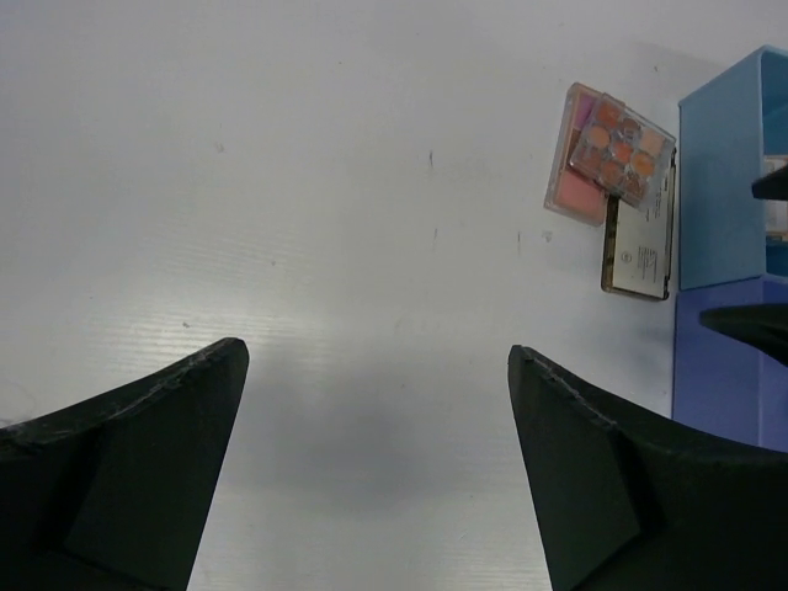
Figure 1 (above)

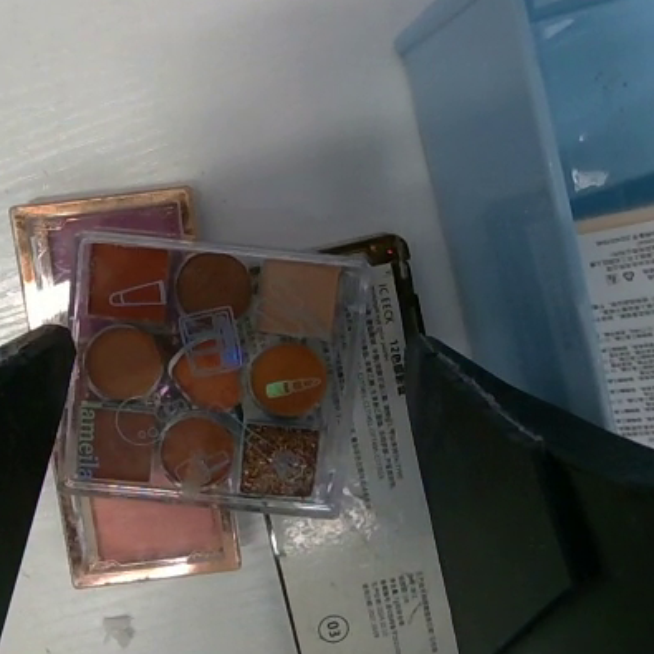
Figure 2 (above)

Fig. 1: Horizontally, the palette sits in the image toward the right.
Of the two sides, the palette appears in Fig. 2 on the left.
